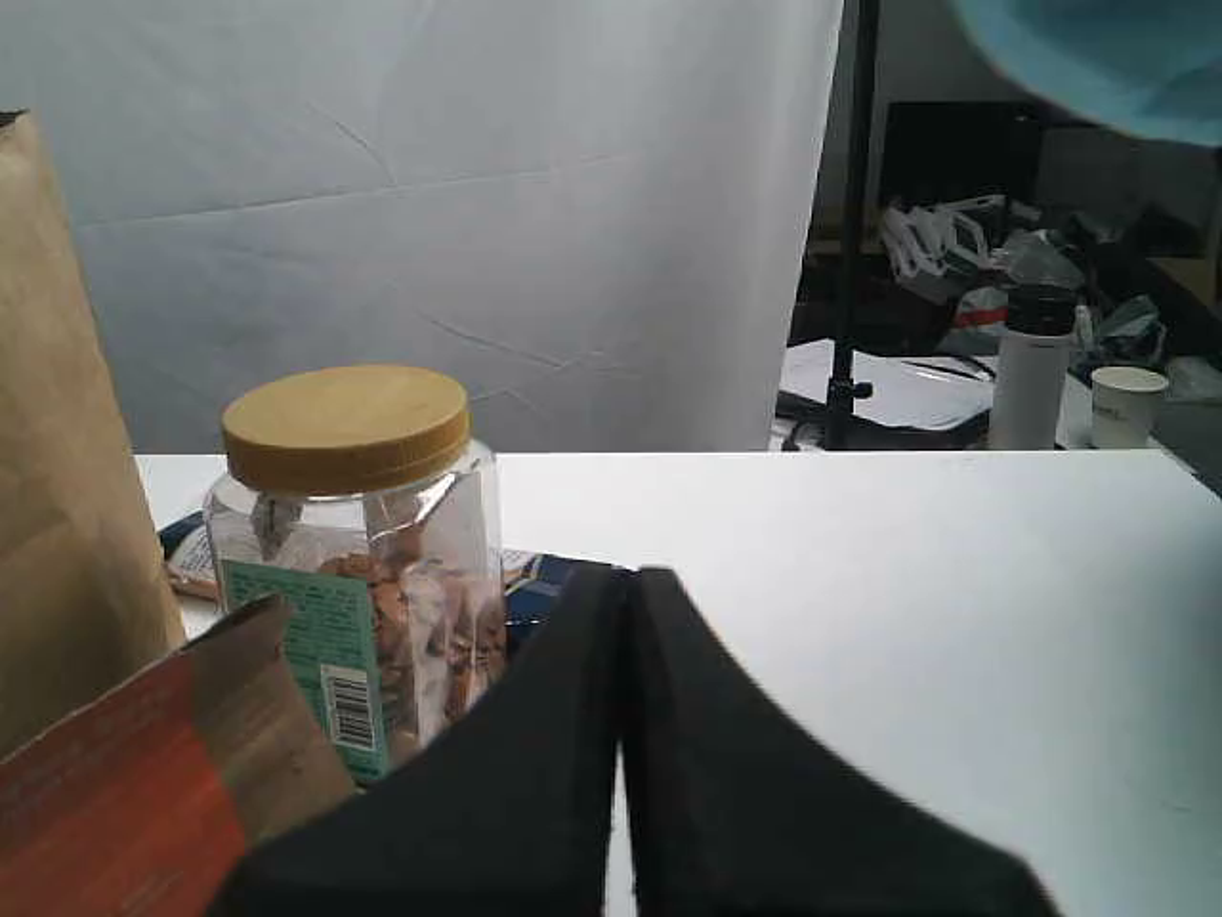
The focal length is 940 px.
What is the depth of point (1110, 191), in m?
3.31
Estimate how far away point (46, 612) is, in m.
0.35
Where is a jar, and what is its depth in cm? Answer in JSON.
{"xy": [354, 505], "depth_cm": 35.2}
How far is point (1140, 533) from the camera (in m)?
0.58
